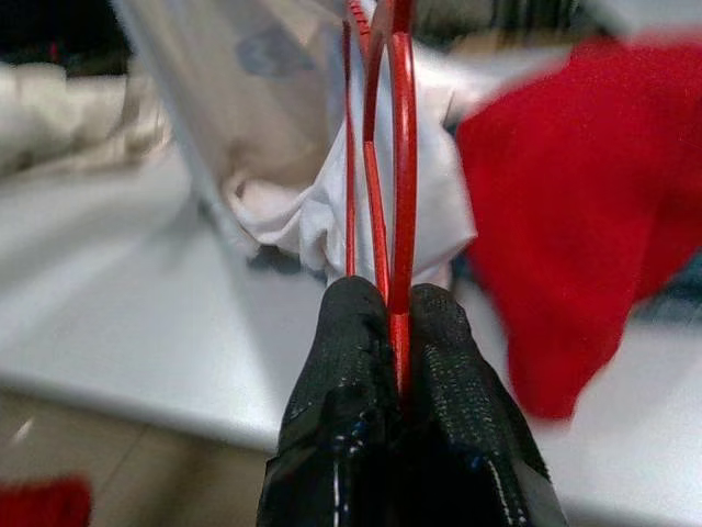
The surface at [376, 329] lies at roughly 7 centimeters from the camera.
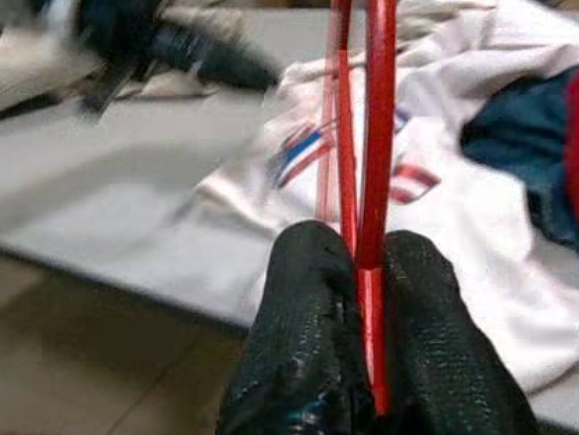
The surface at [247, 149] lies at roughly 42 centimeters from the camera.
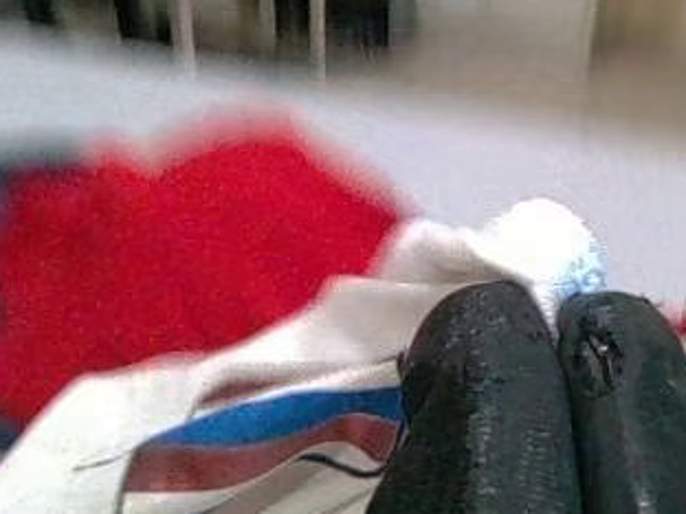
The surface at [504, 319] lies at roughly 8 centimeters from the camera.
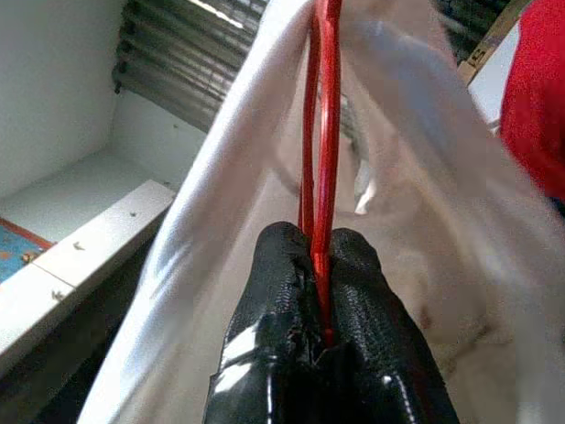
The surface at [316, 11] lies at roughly 10 centimeters from the camera.
